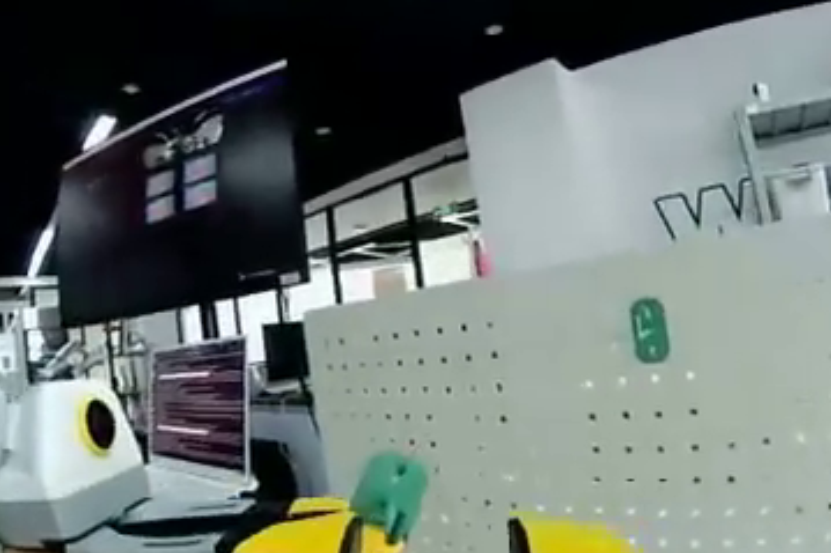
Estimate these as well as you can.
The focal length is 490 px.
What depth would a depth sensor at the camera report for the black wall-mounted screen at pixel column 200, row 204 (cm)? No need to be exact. Approx. 70 centimetres
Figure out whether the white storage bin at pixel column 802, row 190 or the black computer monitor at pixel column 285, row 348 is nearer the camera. The white storage bin
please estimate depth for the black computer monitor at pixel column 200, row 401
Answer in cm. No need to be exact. Approx. 79 centimetres
